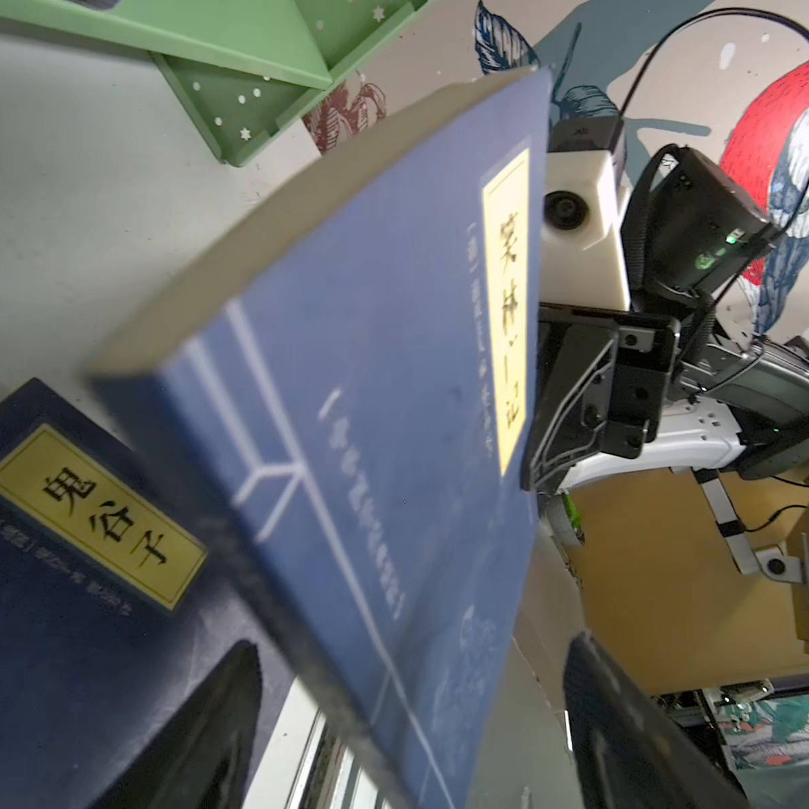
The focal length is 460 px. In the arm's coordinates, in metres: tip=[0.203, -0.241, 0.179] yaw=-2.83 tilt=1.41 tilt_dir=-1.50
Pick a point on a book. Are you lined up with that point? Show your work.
Book: at (315, 389)
Where the gripper would land if it went straight down: (406, 658)
Offset right in the picture ≈ -0.060 m
Offset up in the picture ≈ 0.007 m
Picture right, in the arm's axes = (cos(yaw), sin(yaw)) = (cos(-2.83), sin(-2.83)) = (-0.952, -0.307)
Picture up, in the arm's axes = (-sin(yaw), cos(yaw)) = (0.307, -0.952)
Move = offset right * picture right + offset up * picture up = -0.060 * (-0.952, -0.307) + 0.007 * (0.307, -0.952) = (0.059, 0.012) m
New position = tip + move = (0.203, -0.241) + (0.059, 0.012) = (0.262, -0.229) m
Length of the move = sqrt(0.059^2 + 0.012^2) = 0.060 m
Lined up (within 0.02 m)? 0.060 >= 0.02, so no
